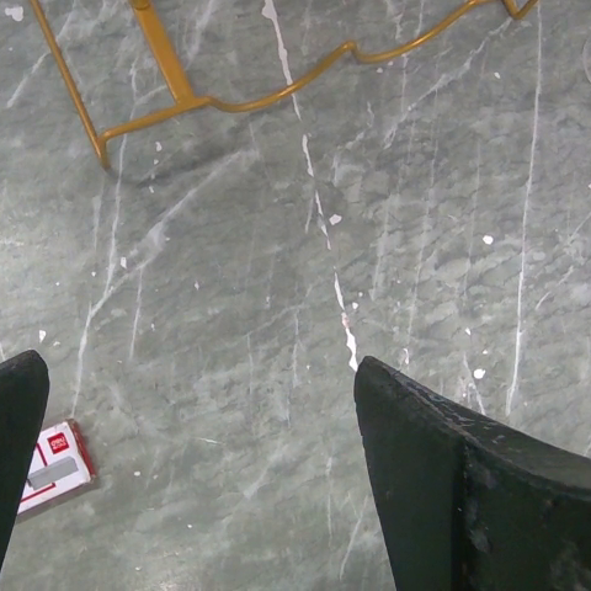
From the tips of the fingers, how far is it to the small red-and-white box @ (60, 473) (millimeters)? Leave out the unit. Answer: 189
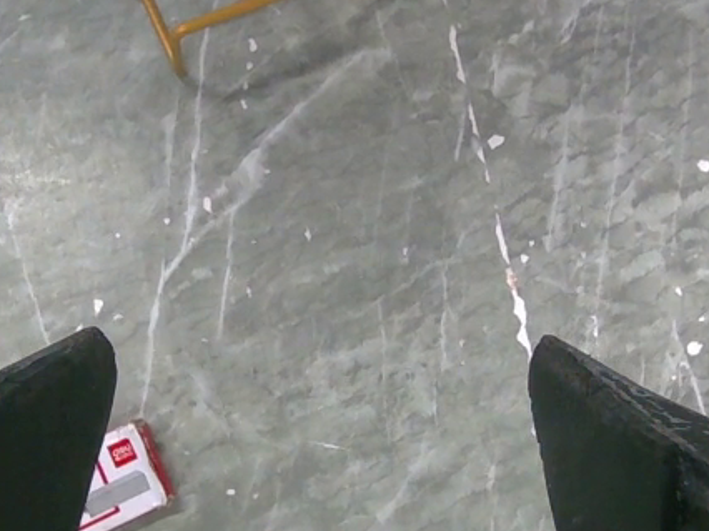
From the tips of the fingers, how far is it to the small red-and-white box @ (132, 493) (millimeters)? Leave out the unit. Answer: 187
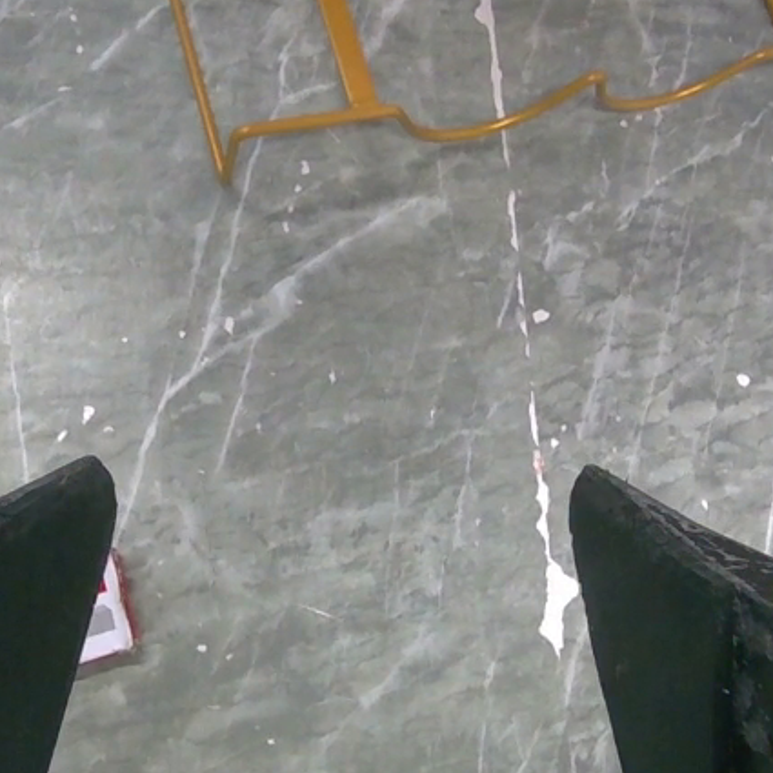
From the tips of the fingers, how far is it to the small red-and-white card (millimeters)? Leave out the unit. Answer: 172
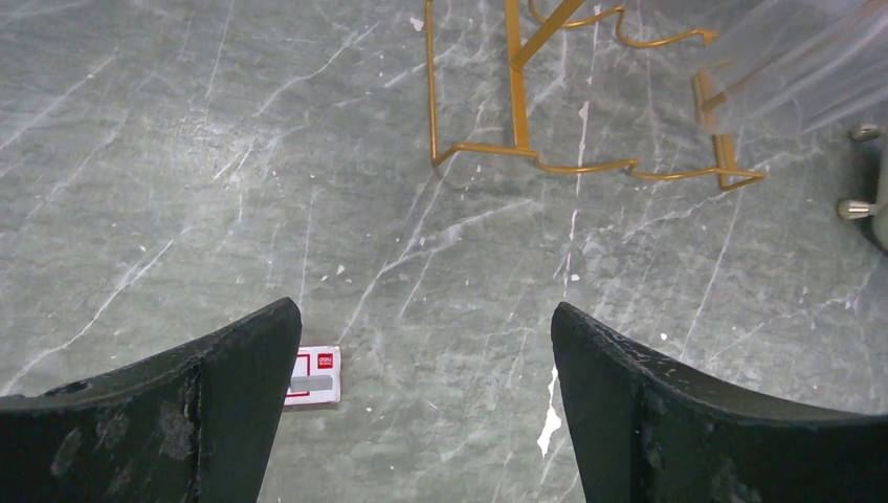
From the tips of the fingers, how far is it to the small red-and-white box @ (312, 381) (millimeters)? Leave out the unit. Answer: 178
